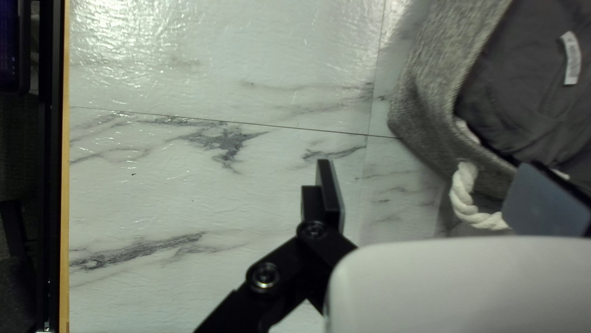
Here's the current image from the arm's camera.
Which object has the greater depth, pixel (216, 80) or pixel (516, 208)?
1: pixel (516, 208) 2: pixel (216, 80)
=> 2
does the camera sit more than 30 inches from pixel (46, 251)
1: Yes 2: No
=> 2
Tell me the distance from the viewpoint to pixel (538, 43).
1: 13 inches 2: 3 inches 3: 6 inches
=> 1
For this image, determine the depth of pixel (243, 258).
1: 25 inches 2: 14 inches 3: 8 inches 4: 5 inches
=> 2
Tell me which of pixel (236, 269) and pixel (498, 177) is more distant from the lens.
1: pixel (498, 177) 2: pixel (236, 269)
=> 2
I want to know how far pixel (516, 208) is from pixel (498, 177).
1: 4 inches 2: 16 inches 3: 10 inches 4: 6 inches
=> 4
